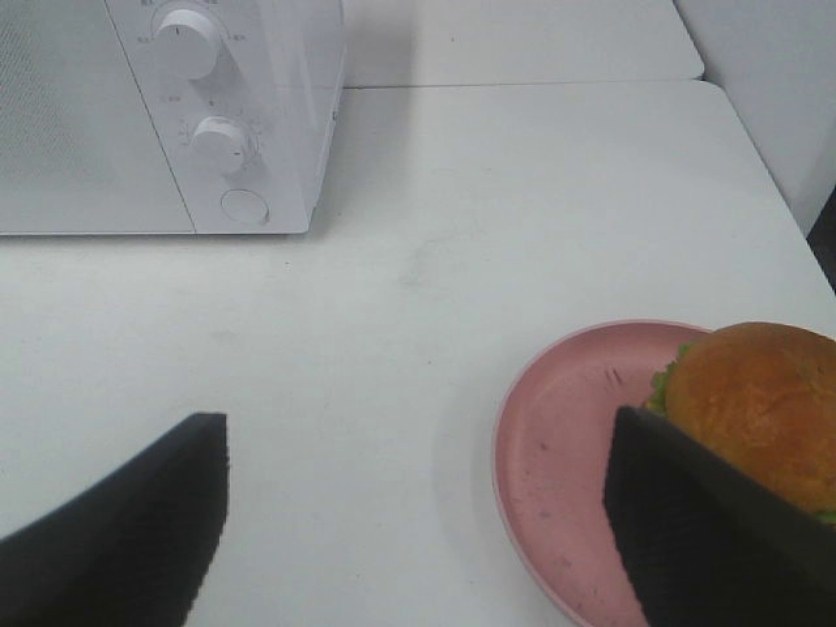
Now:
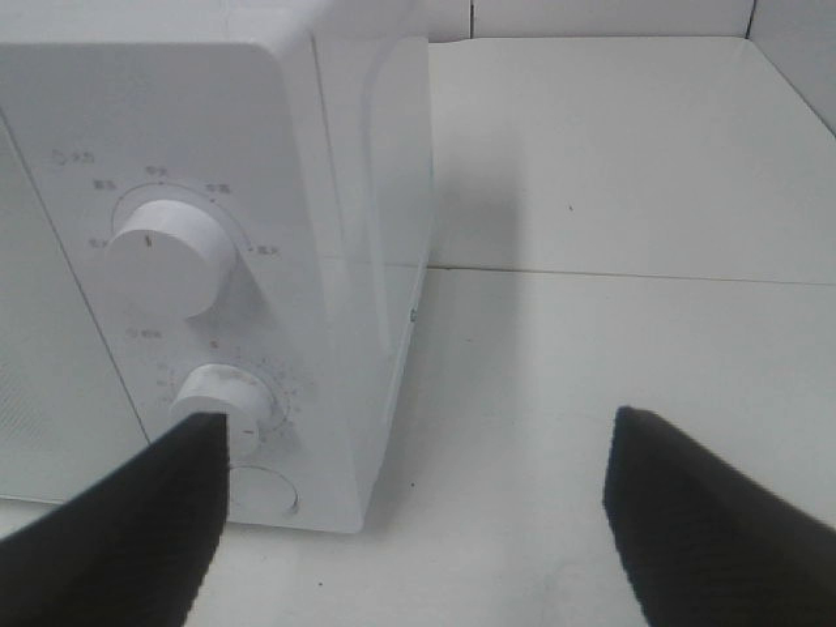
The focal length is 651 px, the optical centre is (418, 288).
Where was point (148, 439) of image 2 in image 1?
[173, 176]
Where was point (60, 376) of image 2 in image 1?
[118, 133]
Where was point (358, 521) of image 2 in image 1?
[306, 225]
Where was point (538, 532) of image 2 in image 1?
[416, 230]
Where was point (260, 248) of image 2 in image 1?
[235, 37]
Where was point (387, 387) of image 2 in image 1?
[317, 151]
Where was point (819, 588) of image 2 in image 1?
on the gripper
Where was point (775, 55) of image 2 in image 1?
out of view
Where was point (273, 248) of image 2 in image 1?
[242, 37]
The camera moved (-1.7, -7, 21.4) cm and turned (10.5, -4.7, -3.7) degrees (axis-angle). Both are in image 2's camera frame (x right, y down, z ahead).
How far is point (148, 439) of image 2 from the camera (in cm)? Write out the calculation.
In image 1: (173, 176)
Lens distortion: small
Corrected for the turn = (173, 176) rotated by (-10.5, 4.7, 3.7) degrees = (239, 285)
Parallax in y = 285 - 439 = -154 px
Pixels from centre = 285 - 288 = -3 px
Depth = (focal length * move down - pixels from centre * move ahead) / parallax = (651 * (-7) - (-3) * 21.4) / (-154) = (-4557 - (-64.2)) / (-154) = -4492.8 / (-154) = 29.2 cm
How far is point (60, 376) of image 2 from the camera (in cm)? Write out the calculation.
In image 1: (118, 133)
Lens distortion: small
Corrected for the turn = (118, 133) rotated by (-10.5, 4.7, 3.7) degrees = (194, 242)
Parallax in x = 194 - 60 = 134 px
Pixels from centre = 194 - 418 = -224 px
Depth = (focal length * move right - pixels from centre * move ahead) / parallax = (651 * (-1.7) - (-224) * 21.4) / 134 = (-1106.7 - (-4793.6)) / 134 = 3686.9 / 134 = 27.5 cm
